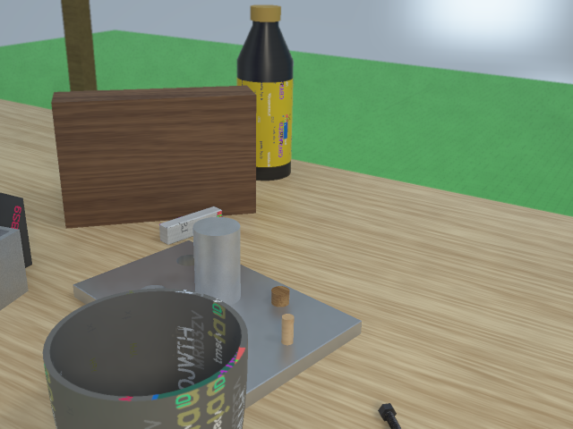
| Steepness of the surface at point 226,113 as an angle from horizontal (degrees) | 90 |
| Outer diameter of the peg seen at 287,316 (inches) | 0.3 |
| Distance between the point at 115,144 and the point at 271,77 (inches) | 7.0 |
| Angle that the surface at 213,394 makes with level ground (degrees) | 89 |
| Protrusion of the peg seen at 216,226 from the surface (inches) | 2.0 |
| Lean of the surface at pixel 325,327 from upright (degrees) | 90 |
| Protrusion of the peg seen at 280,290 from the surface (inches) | 0.4 |
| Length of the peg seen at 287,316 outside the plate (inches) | 0.7 |
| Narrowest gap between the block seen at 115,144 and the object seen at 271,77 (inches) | 2.0 |
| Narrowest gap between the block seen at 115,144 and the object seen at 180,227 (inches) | 0.5 |
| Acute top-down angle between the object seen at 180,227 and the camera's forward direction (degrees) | 45 |
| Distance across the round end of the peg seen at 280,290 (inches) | 0.5 |
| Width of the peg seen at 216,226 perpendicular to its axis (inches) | 1.2 |
